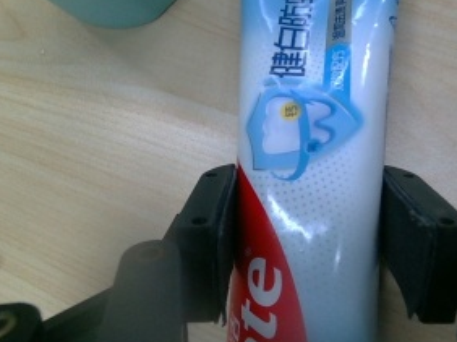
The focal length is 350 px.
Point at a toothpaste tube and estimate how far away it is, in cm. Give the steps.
Pixel: (316, 21)
Edges: (240, 168), (381, 174)
Size in the image = √((381 − 240)² + (174 − 168)²) = 141 px
Actual size ≈ 3.4 cm
Depth = focal length × actual size ÷ size in the image = 350 × 3.4 ÷ 141 = 8.4 cm
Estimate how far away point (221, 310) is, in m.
0.08
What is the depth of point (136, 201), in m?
0.13
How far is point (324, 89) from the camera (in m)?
0.08
